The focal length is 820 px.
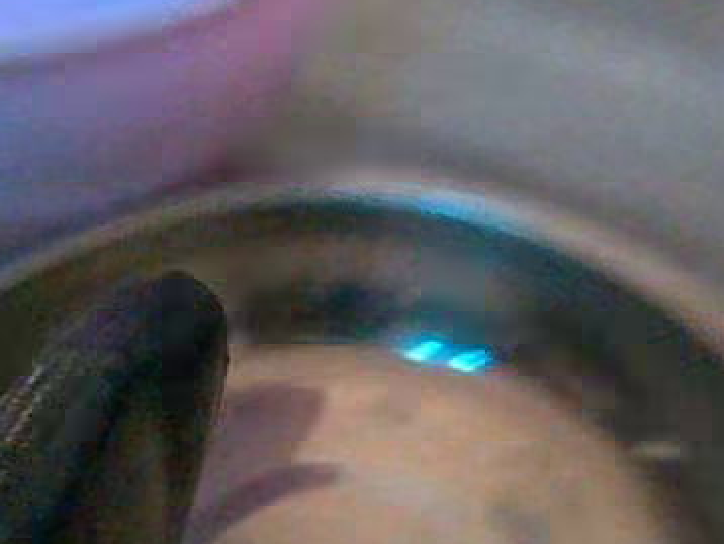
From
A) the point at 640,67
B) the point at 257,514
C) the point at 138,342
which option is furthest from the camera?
the point at 640,67

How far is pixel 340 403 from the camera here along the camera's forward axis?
0.144 metres

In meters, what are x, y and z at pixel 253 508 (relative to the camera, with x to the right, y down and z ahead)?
(-0.017, 0.037, 0.131)

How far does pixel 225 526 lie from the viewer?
0.424 ft

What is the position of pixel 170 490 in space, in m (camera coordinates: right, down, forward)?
(-0.018, 0.021, 0.081)

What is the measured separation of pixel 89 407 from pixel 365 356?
0.283ft

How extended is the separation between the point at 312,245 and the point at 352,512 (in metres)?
0.051

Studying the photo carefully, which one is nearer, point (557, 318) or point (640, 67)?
point (557, 318)

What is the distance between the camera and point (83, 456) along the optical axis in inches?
2.54

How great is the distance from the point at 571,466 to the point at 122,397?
0.297 feet

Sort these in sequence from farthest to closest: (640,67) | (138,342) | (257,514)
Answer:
(640,67) > (257,514) > (138,342)

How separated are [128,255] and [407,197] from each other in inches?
2.08

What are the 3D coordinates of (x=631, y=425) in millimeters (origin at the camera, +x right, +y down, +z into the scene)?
(47, 27, 139)

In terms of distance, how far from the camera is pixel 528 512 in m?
0.132

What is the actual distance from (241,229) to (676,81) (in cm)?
16.1

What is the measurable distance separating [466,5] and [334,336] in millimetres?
170

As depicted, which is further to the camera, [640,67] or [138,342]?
[640,67]

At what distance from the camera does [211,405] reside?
0.096 metres

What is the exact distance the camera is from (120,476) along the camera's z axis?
69 millimetres

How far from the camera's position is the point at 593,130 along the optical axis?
0.224m

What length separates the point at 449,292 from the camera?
158mm

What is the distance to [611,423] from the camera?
5.54 inches

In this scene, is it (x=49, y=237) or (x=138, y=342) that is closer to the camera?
(x=138, y=342)
